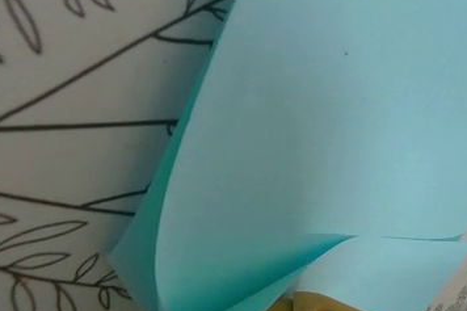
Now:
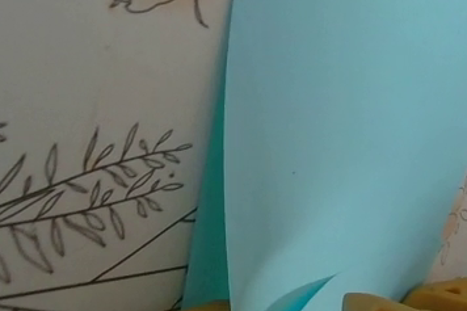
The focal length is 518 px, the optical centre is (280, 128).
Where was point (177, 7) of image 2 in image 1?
out of view
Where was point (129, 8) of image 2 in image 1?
out of view
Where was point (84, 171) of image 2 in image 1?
out of view
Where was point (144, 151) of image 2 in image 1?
out of view
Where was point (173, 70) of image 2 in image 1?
out of view
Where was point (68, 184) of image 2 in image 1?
out of view
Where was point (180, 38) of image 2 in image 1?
out of view
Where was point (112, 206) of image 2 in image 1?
out of view
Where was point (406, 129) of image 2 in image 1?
out of view
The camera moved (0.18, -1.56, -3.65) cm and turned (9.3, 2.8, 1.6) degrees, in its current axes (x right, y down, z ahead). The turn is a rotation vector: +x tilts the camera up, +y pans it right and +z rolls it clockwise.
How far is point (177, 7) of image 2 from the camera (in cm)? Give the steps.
Match in image 1: out of view, so can't triangulate
Depth ≈ 7.1 cm
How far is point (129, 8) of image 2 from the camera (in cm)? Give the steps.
Match in image 1: out of view, so can't triangulate
Depth ≈ 6.6 cm
